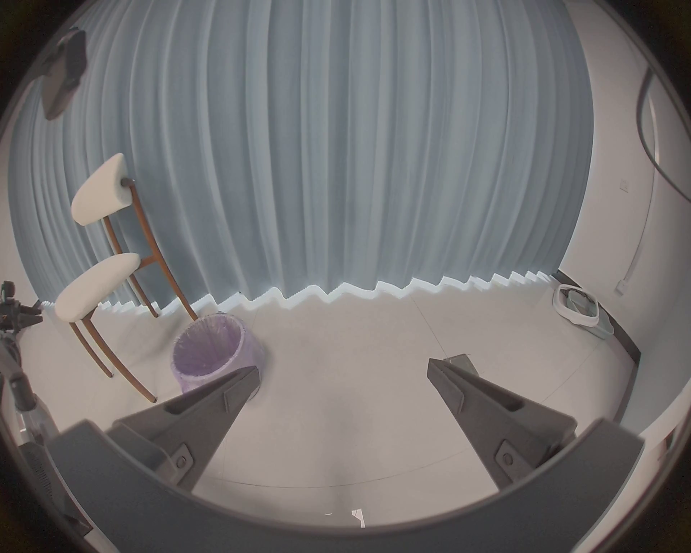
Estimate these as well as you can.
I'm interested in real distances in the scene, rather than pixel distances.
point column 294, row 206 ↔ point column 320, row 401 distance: 73 centimeters.
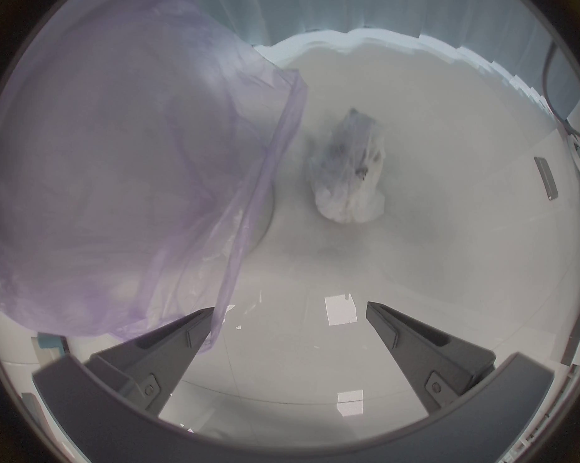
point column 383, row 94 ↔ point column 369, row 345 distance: 40 centimeters.
